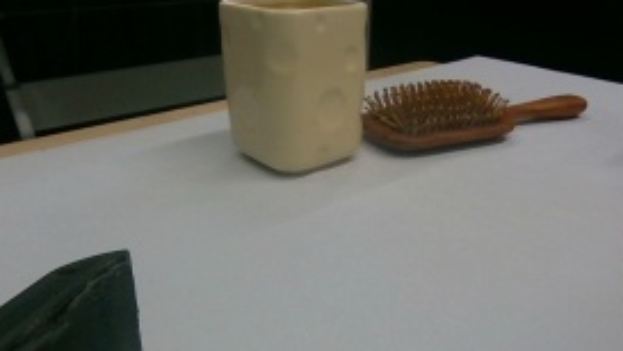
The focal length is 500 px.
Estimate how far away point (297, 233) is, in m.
0.288
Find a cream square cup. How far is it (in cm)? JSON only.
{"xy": [293, 35], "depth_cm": 30.4}
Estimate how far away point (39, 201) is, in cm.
31.8
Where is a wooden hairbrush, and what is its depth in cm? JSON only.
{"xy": [437, 112], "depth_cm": 40.8}
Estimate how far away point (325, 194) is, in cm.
33.2
